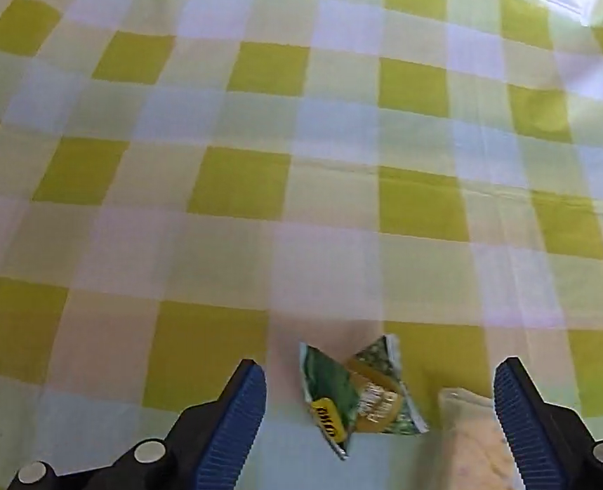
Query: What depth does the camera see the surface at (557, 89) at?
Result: around 31.8 cm
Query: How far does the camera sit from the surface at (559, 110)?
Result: around 31.2 cm
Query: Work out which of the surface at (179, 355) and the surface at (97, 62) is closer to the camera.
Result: the surface at (179, 355)
